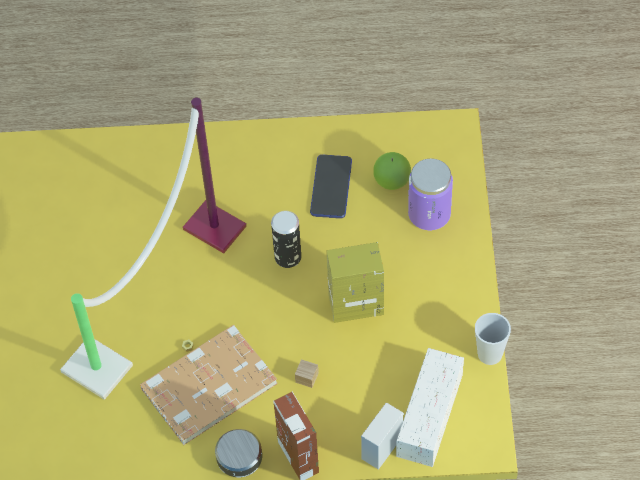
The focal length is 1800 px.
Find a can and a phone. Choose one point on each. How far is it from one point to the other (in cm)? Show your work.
Can: pixel (286, 239), depth ≈ 342.4 cm
Phone: pixel (331, 186), depth ≈ 360.7 cm
Difference across the image ≈ 13.7 cm
Depth difference = 360.7 − 342.4 = 18.3 cm
Distance = √(difference across the image² + depth difference²) = √(13.7² + 18.3²) = 22.9 cm
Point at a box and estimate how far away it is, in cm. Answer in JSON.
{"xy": [381, 435], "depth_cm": 321.4}
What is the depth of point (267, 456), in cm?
330.8
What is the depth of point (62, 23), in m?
4.844
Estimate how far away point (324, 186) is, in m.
3.608
